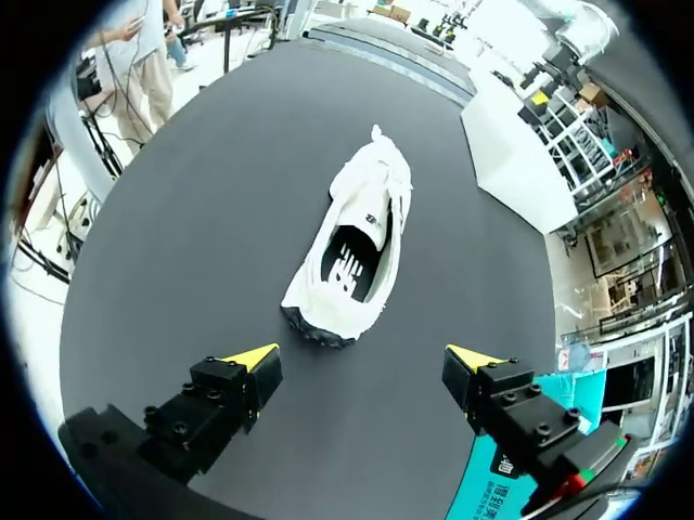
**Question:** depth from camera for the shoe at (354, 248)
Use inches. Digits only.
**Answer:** 9.7

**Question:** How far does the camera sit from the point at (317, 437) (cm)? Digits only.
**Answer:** 19.6

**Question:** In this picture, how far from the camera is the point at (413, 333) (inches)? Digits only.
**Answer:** 11.0

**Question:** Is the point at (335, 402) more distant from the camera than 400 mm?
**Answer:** No

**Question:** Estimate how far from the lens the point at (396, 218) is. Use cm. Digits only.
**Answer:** 22.1

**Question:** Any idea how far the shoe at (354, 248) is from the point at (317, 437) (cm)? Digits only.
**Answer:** 21.8

